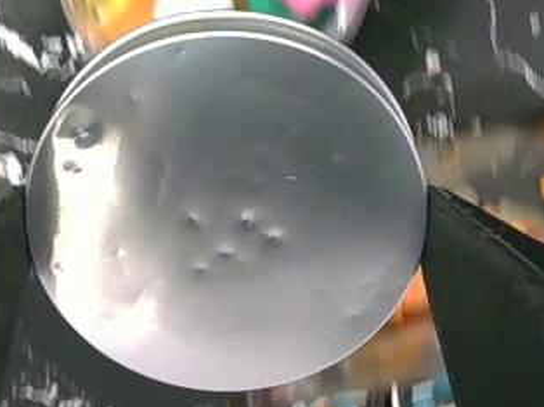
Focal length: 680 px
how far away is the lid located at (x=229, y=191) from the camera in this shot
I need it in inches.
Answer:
around 5.4 in
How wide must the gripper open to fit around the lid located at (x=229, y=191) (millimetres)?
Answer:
around 82 mm
